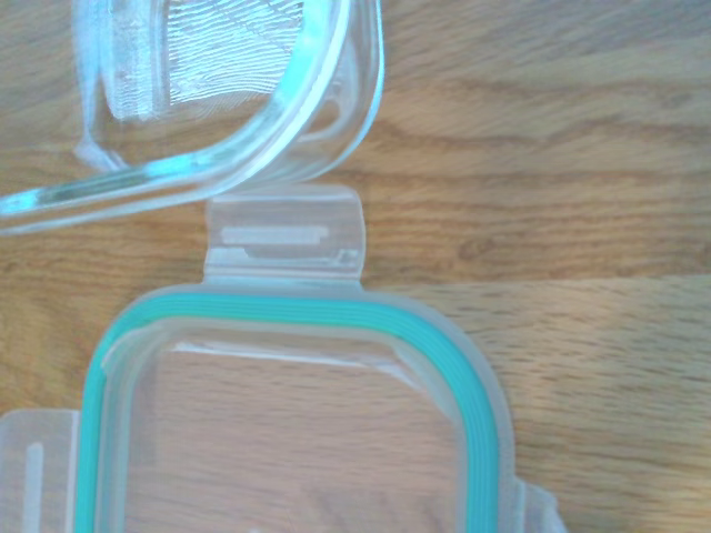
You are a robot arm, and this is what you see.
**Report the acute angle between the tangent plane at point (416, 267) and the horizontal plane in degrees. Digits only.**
0

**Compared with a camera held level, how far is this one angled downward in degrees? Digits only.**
63

